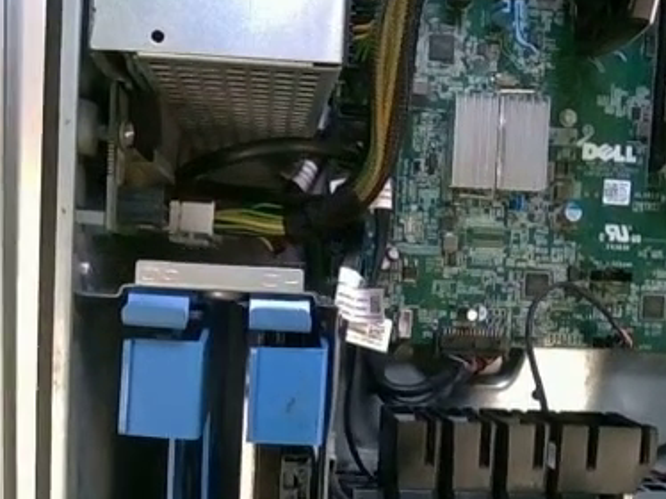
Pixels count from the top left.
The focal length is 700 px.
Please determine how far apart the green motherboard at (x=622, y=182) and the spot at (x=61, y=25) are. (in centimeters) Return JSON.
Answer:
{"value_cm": 26.6}
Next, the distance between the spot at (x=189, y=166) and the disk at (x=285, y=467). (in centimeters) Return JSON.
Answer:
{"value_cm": 11.5}
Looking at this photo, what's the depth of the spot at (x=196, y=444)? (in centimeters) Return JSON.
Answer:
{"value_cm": 21.9}
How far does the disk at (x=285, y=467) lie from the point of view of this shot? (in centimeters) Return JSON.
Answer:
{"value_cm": 19.1}
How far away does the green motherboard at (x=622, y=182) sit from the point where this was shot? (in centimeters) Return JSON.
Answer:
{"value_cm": 34.1}
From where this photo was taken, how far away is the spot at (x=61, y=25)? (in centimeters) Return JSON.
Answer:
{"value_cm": 17.0}
